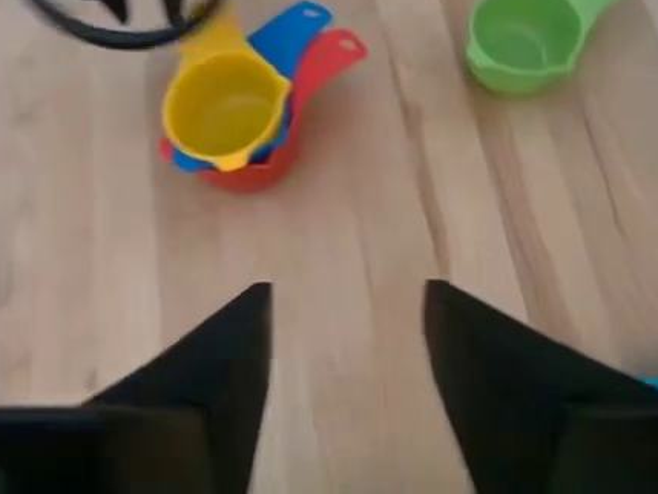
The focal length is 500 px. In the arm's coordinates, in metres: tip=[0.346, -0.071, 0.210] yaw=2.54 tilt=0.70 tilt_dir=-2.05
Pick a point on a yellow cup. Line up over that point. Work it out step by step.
Yellow cup: pixel (229, 88)
Going straight down, the gripper lands at: (358, 368)
Error right in the picture ≈ -0.081 m
Error up in the picture ≈ 0.181 m
Picture right, in the arm's axes = (cos(yaw), sin(yaw)) = (cos(2.54), sin(2.54)) = (-0.824, 0.566)
Picture up, in the arm's axes = (-sin(yaw), cos(yaw)) = (-0.566, -0.824)
Move = error right × picture right + error up × picture up = -0.081 × (-0.824, 0.566) + 0.181 × (-0.566, -0.824) = (-0.036, -0.195) m
Target = tip + move = (0.346, -0.071) + (-0.036, -0.195) = (0.310, -0.266) m
Length of the move = √((-0.036)² + (-0.195)²) = 0.198 m
Lined up before moving (within 0.02 m)? 0.198 ≥ 0.02, so no
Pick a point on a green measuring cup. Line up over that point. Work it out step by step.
Green measuring cup: pixel (536, 16)
Going straight down, the gripper lands at: (358, 368)
Error right in the picture ≈ 0.131 m
Error up in the picture ≈ 0.231 m
Picture right, in the arm's axes = (cos(yaw), sin(yaw)) = (cos(2.54), sin(2.54)) = (-0.824, 0.566)
Picture up, in the arm's axes = (-sin(yaw), cos(yaw)) = (-0.566, -0.824)
Move = error right × picture right + error up × picture up = 0.131 × (-0.824, 0.566) + 0.231 × (-0.566, -0.824) = (-0.239, -0.116) m
Target = tip + move = (0.346, -0.071) + (-0.239, -0.116) = (0.107, -0.187) m
Length of the move = √((-0.239)² + (-0.116)²) = 0.266 m
Lined up before moving (within 0.02 m)? 0.266 ≥ 0.02, so no
